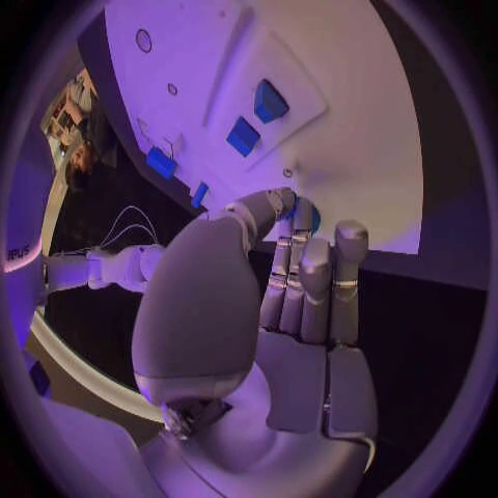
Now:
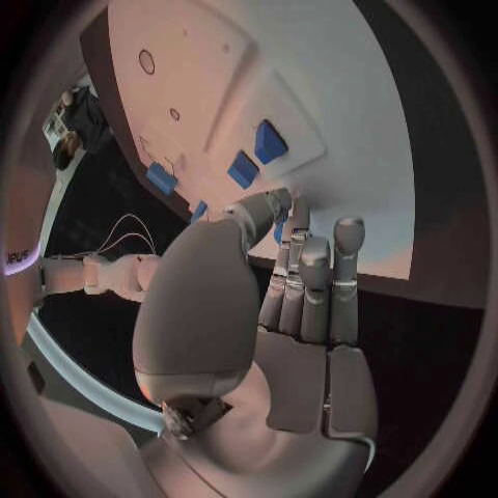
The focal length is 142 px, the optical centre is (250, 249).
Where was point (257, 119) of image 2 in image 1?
[256, 80]
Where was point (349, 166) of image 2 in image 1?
[352, 124]
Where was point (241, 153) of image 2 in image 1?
[240, 119]
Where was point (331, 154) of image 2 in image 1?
[333, 112]
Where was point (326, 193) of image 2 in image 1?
[330, 157]
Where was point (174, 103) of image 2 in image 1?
[172, 78]
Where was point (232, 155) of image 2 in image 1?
[231, 122]
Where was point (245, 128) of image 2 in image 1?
[244, 92]
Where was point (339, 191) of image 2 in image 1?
[344, 153]
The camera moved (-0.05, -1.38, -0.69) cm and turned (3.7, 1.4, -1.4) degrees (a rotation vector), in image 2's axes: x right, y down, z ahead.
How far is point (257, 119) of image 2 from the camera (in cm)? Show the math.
Same point in image 1: (256, 80)
Lens distortion: too large to triangulate
Depth by eye: about 8.1 cm
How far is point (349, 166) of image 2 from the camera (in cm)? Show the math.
Same point in image 1: (352, 124)
Lens distortion: too large to triangulate
Depth by eye: about 7.7 cm
